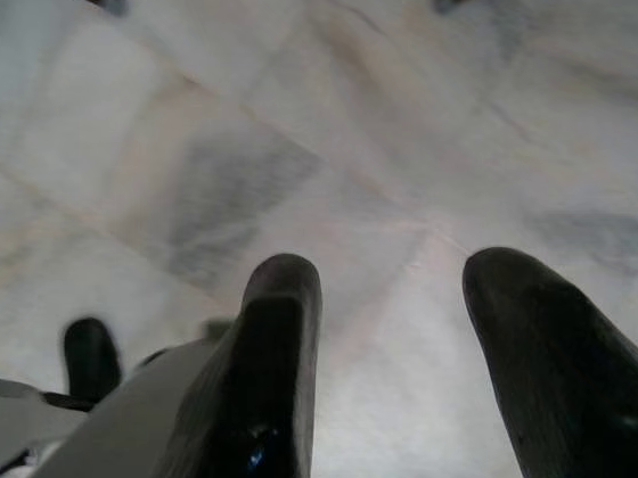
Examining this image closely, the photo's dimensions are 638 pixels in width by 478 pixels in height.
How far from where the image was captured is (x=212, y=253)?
2.146 ft

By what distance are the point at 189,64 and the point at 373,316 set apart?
0.441 m

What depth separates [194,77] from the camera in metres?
0.651

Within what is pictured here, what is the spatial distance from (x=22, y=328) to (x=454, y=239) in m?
0.616

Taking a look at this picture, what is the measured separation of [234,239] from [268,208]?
0.213ft

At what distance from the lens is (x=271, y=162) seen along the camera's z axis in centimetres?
65.8

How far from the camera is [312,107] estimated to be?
2.109ft

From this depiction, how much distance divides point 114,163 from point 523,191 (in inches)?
22.56

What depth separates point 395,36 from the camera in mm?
645

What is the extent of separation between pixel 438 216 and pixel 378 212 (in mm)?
82

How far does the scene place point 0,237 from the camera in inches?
25.72

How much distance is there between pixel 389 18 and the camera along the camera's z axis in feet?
2.123

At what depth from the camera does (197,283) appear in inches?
25.67

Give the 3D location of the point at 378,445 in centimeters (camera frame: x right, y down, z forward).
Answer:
(8.5, 29.3, 64.5)

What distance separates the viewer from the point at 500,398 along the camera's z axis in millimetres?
84

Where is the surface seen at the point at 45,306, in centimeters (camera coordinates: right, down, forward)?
(-38.3, 9.5, 65.0)

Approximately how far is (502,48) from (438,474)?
608mm

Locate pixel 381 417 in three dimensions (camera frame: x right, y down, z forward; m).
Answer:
(0.088, 0.253, 0.646)
